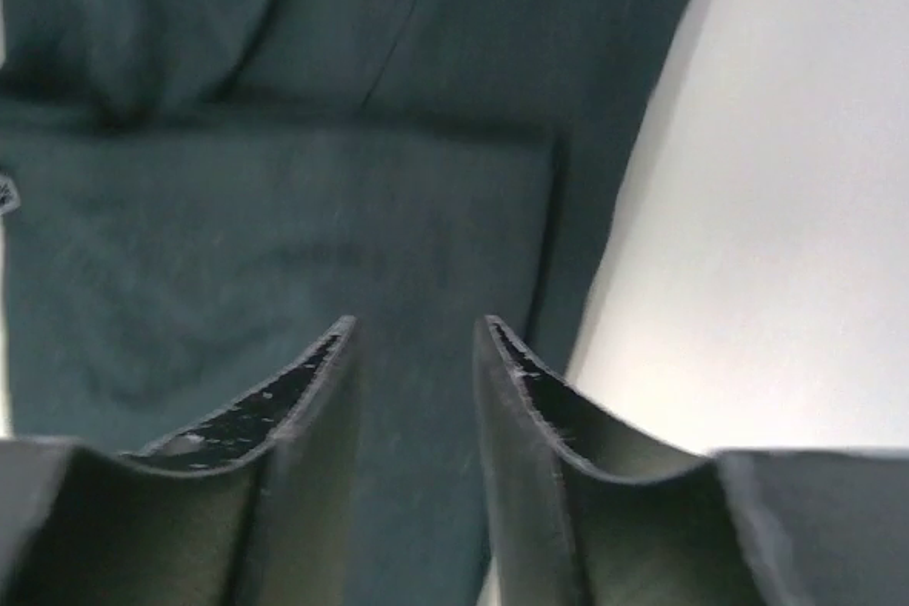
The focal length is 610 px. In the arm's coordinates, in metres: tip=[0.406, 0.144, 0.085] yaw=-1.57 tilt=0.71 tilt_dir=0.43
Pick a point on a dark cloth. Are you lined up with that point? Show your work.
Dark cloth: at (288, 103)
Going straight down, the gripper lands at: (480, 270)
Gap right in the image ≈ -0.071 m
Gap up in the image ≈ 0.054 m
Image right, in the arm's axes = (cos(yaw), sin(yaw)) = (cos(-1.57), sin(-1.57)) = (0.001, -1.000)
Image up, in the arm's axes = (-sin(yaw), cos(yaw)) = (1.000, 0.001)
Move = gap right × image right + gap up × image up = -0.071 × (0.001, -1.000) + 0.054 × (1.000, 0.001) = (0.054, 0.071) m
New position = tip + move = (0.406, 0.144) + (0.054, 0.071) = (0.460, 0.215) m
Distance to move = √(0.054² + 0.071²) = 0.089 m
Lined up (within 0.02 m)? 0.089 ≥ 0.02, so no
